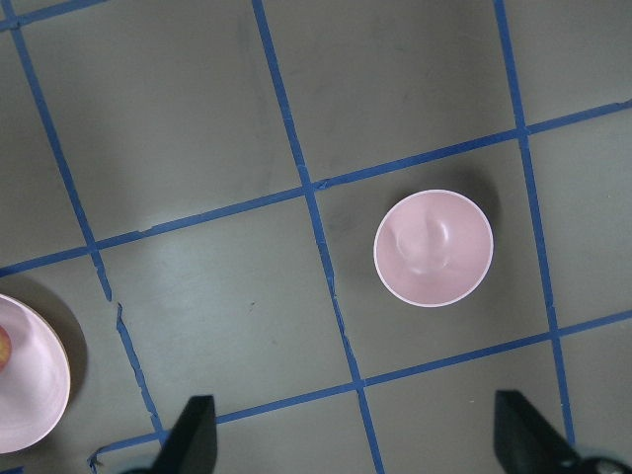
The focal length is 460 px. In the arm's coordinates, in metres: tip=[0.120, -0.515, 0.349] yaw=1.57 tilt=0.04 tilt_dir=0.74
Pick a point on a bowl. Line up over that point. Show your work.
Bowl: at (433, 247)
Going straight down, the gripper lands at: (322, 248)
Error right in the image ≈ 0.122 m
Error up in the image ≈ -0.001 m
Image right, in the arm's axes = (cos(yaw), sin(yaw)) = (cos(1.57), sin(1.57)) = (0.001, 1.000)
Image up, in the arm's axes = (-sin(yaw), cos(yaw)) = (-1.000, 0.001)
Move = error right × image right + error up × image up = 0.122 × (0.001, 1.000) + (-0.001) × (-1.000, 0.001) = (0.001, 0.122) m
New position = tip + move = (0.120, -0.515) + (0.001, 0.122) = (0.121, -0.393) m
Length of the move = √(0.001² + 0.122²) = 0.122 m
Lined up before the move (within 0.02 m)? 0.122 ≥ 0.02, so no
